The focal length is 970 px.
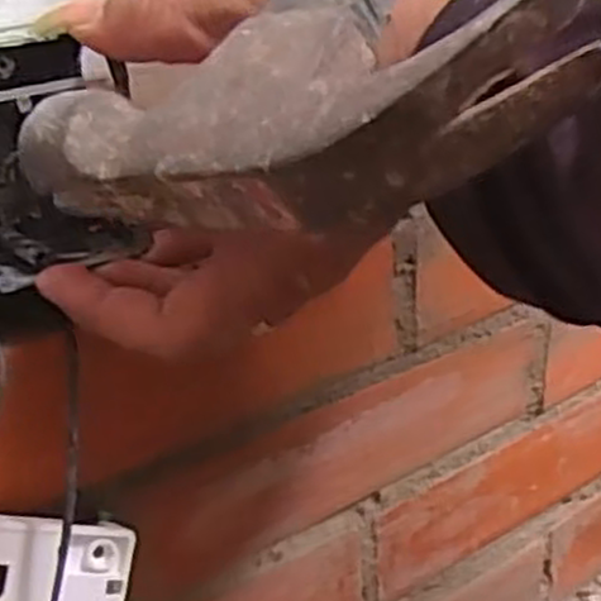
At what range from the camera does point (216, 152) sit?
0.637 ft

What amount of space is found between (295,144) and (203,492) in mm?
221

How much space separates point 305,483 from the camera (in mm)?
408

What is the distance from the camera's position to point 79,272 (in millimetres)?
301

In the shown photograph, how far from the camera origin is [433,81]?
17.2 cm

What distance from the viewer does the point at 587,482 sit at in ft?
1.833

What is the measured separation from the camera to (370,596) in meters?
0.463

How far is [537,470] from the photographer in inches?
20.37

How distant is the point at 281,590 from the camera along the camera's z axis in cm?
42.1

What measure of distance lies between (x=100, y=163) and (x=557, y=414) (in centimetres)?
35.5

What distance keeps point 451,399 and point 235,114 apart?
279 millimetres

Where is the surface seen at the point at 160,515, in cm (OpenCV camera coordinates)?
(-5.3, 8.2, 36.6)

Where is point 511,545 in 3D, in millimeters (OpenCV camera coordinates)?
(117, 136, 525)

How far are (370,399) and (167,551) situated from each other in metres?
0.107

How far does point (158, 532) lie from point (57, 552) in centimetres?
6.4

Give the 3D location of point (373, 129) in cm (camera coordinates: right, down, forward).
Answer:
(1.3, -3.1, 17.7)

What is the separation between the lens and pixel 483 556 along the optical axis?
1.674 ft
